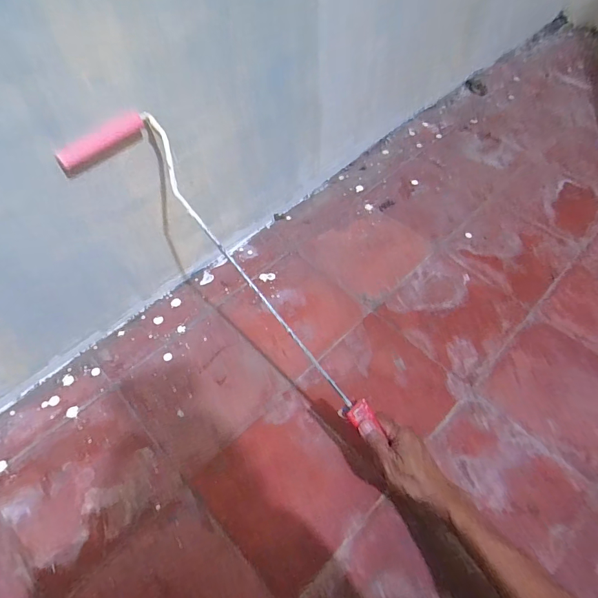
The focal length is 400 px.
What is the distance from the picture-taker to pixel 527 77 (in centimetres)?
124.7

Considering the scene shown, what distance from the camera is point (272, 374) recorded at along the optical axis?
64.7 centimetres

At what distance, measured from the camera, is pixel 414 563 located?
0.50m

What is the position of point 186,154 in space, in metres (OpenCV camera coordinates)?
(-0.168, -0.216, 0.594)

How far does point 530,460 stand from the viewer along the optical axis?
0.57 meters

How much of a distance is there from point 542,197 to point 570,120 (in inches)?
17.13

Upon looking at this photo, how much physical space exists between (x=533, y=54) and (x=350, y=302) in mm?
1254

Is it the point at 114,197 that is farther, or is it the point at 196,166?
the point at 196,166

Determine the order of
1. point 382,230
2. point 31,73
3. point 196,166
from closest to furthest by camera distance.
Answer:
1. point 31,73
2. point 196,166
3. point 382,230

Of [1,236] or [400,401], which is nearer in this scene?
[1,236]

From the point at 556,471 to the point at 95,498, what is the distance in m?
0.65

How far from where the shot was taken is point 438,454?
0.58 meters

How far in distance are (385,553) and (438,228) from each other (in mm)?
591

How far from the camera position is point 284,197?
0.83m

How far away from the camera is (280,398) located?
2.034 ft

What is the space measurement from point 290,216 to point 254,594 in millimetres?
655

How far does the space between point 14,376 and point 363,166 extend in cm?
80.3

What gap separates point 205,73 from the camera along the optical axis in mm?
543

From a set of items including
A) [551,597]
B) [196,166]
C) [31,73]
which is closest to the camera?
[551,597]

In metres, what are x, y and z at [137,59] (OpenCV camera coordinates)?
(-0.188, -0.278, 0.460)

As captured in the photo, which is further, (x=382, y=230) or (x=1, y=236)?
(x=382, y=230)

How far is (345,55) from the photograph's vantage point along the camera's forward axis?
71.8 centimetres

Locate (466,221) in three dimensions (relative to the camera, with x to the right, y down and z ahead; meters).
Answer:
(0.351, -0.162, 0.831)
